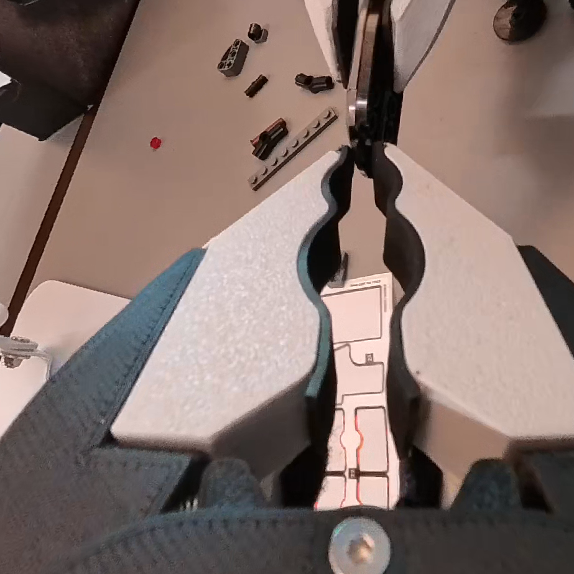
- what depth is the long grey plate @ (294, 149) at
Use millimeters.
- approximately 269 mm
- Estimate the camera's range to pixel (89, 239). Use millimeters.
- approximately 381 mm
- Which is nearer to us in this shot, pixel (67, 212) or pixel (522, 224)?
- pixel (522, 224)
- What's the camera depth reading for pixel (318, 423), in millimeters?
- approximately 79 mm
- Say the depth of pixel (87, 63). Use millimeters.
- approximately 420 mm
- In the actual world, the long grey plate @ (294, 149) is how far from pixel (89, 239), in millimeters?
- approximately 184 mm
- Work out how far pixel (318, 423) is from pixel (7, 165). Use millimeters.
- approximately 520 mm
